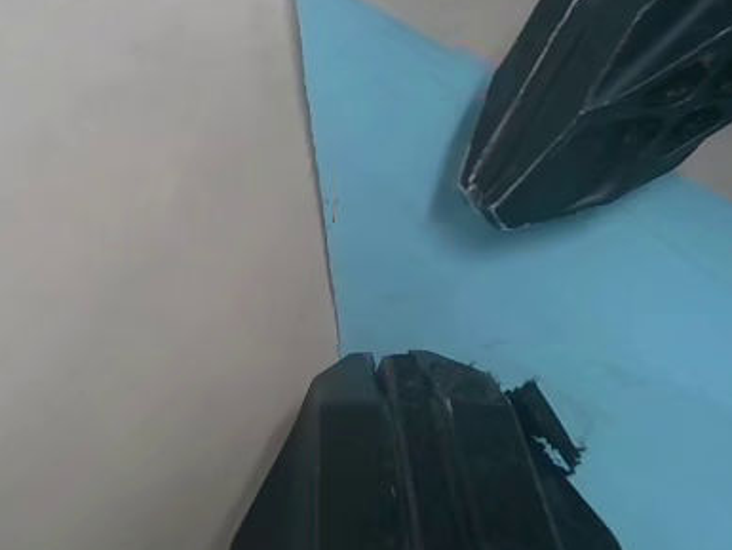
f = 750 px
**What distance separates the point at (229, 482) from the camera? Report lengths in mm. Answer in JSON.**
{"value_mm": 89}

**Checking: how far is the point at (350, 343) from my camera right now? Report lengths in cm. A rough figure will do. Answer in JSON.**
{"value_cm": 10}

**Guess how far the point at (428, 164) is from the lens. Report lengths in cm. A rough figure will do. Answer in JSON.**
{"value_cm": 11}

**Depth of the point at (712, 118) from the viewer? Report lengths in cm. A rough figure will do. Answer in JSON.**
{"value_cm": 10}

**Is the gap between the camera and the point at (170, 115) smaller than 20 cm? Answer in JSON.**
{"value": true}

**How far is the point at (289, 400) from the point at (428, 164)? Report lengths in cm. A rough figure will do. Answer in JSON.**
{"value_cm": 4}

